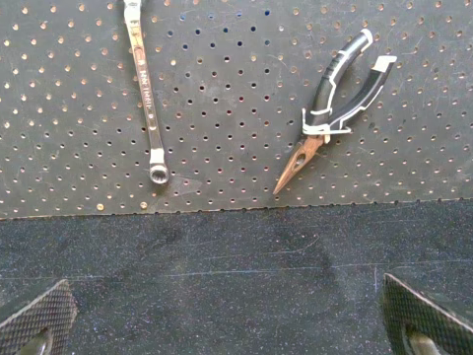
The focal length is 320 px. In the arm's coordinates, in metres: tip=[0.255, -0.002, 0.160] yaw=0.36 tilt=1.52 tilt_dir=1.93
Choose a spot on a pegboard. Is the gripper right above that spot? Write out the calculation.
Pegboard: pixel (30, 142)
Spot straight below the gripper: below the image
Gap right in the image ≈ -0.222 m
Gap up in the image ≈ 0.237 m
Image right, in the arm's axes = (cos(yaw), sin(yaw)) = (cos(0.36), sin(0.36)) = (0.936, 0.352)
Image up, in the arm's axes = (-sin(yaw), cos(yaw)) = (-0.352, 0.936)
Move = gap right × image right + gap up × image up = -0.222 × (0.936, 0.352) + 0.237 × (-0.352, 0.936) = (-0.291, 0.144) m
Goal = tip + move = (0.255, -0.002) + (-0.291, 0.144) = (-0.036, 0.142) m
Distance to move = √((-0.291)² + 0.144²) = 0.325 m
Lined up (within 0.02 m)? 0.325 ≥ 0.02, so no
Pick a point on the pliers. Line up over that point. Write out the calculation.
Pliers: pixel (325, 121)
Spot straight below the gripper: below the image
Gap right in the image ≈ 0.085 m
Gap up in the image ≈ 0.225 m
Image right, in the arm's axes = (cos(yaw), sin(yaw)) = (cos(0.36), sin(0.36)) = (0.936, 0.352)
Image up, in the arm's axes = (-sin(yaw), cos(yaw)) = (-0.352, 0.936)
Move = gap right × image right + gap up × image up = 0.085 × (0.936, 0.352) + 0.225 × (-0.352, 0.936) = (0.000, 0.241) m
Goal = tip + move = (0.255, -0.002) + (0.000, 0.241) = (0.255, 0.239) m
Distance to move = √(0.000² + 0.241²) = 0.241 m
Lined up before moving (within 0.02 m)? 0.241 ≥ 0.02, so no
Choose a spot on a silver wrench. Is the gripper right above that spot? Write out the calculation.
Silver wrench: pixel (159, 172)
Spot straight below the gripper: below the image
Gap right in the image ≈ -0.082 m
Gap up in the image ≈ 0.233 m
Image right, in the arm's axes = (cos(yaw), sin(yaw)) = (cos(0.36), sin(0.36)) = (0.936, 0.352)
Image up, in the arm's axes = (-sin(yaw), cos(yaw)) = (-0.352, 0.936)
Move = gap right × image right + gap up × image up = -0.082 × (0.936, 0.352) + 0.233 × (-0.352, 0.936) = (-0.159, 0.189) m
Goal = tip + move = (0.255, -0.002) + (-0.159, 0.189) = (0.096, 0.187) m
Distance to move = √((-0.159)² + 0.189²) = 0.247 m
Lined up (within 0.02 m)? 0.247 ≥ 0.02, so no
